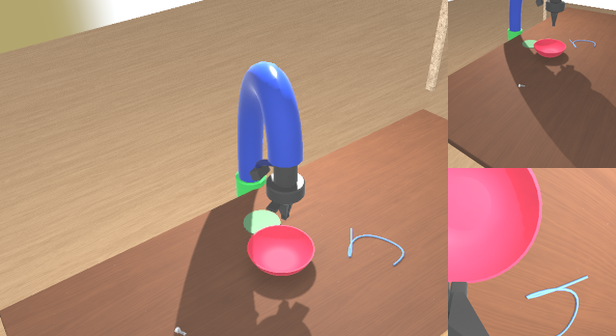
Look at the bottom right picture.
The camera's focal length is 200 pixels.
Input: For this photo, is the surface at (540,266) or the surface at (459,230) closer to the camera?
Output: The surface at (459,230) is closer.
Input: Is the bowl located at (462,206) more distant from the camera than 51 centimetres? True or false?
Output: False.
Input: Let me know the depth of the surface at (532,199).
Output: Approximately 19.8 centimetres.
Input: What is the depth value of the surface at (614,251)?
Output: I'd say 30.7 centimetres.
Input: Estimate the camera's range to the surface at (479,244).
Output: Estimated at 23.1 centimetres.
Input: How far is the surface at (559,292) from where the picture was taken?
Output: The surface at (559,292) sits about 31.4 centimetres away.
